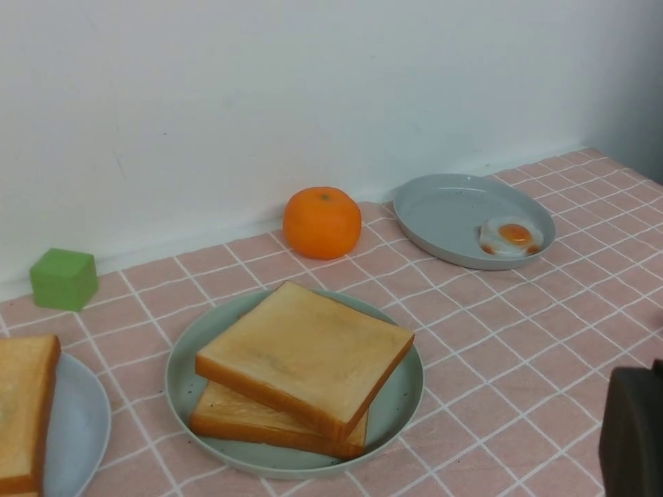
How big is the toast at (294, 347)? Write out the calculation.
Physical size ≈ 12.0 cm
Edges: (238, 320), (378, 389)
Size in the image = √((378 − 238)² + (389 − 320)²) = 156 px
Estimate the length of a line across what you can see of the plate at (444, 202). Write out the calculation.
Physical size ≈ 18.5 cm
Edges: (394, 199), (551, 244)
Size in the image = √((551 − 394)² + (244 − 199)²) = 163 px
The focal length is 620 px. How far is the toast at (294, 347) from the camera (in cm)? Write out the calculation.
Distance from the camera = focal length × physical size ÷ size in the image = 620 × 12.0 ÷ 156 = 47.7 cm
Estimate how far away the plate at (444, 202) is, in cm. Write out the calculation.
Distance from the camera = focal length × physical size ÷ size in the image = 620 × 18.5 ÷ 163 = 70.4 cm
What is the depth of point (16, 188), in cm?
47.9
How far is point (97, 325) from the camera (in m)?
0.517
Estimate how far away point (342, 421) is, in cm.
40.4
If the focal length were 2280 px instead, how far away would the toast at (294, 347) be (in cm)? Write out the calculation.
Distance from the camera = focal length × physical size ÷ size in the image = 2280 × 12.0 ÷ 156 = 175.4 cm
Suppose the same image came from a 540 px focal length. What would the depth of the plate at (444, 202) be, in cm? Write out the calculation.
Distance from the camera = focal length × physical size ÷ size in the image = 540 × 18.5 ÷ 163 = 61.3 cm
